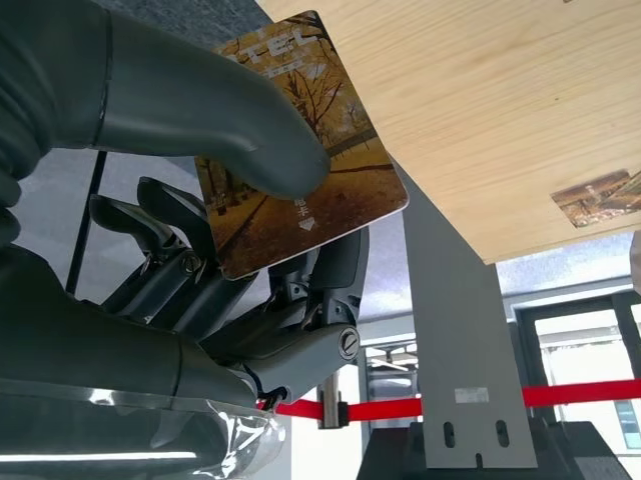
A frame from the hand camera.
Answer this for the image: the point at (595, 120) closer to the camera than the point at (447, 185)?
Answer: yes
Between the point at (494, 419) and the point at (549, 290), which is nearer the lens?
Answer: the point at (494, 419)
How far does the point at (447, 185) sit from the point at (494, 419), in centimeters?
Answer: 72.1 cm
Tell me how far into the scene the point at (596, 20) sits, measured from the camera. (in centimeters)
Answer: 21.3 cm
Tell me how far into the scene the point at (492, 356) sits, measured from the camera. (in centimeters)
Answer: 93.8 cm
Straight-line distance, the point at (596, 20) to the point at (595, 120), in centimeters?
Answer: 8.5 cm
Estimate the camera's range to the point at (502, 178). (in centimeters)
Answer: 33.4 cm
